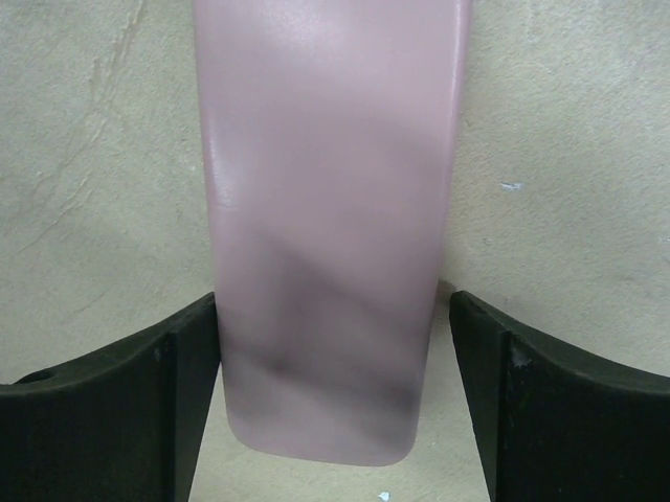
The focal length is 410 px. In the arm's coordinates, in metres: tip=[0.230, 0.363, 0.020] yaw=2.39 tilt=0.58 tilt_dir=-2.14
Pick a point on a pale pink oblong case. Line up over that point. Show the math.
Pale pink oblong case: pixel (329, 96)
Spot straight below the gripper: (338, 300)
Error right in the image ≈ 0.001 m
Error up in the image ≈ 0.068 m
Image right, in the arm's axes = (cos(yaw), sin(yaw)) = (cos(2.39), sin(2.39)) = (-0.731, 0.683)
Image up, in the arm's axes = (-sin(yaw), cos(yaw)) = (-0.683, -0.731)
Move = error right * image right + error up * image up = 0.001 * (-0.731, 0.683) + 0.068 * (-0.683, -0.731) = (-0.047, -0.049) m
Target = tip + move = (0.230, 0.363) + (-0.047, -0.049) = (0.183, 0.314) m
Length of the move = sqrt((-0.047)^2 + (-0.049)^2) = 0.068 m
Lined up before the move (within 0.02 m)? 0.068 >= 0.02, so no
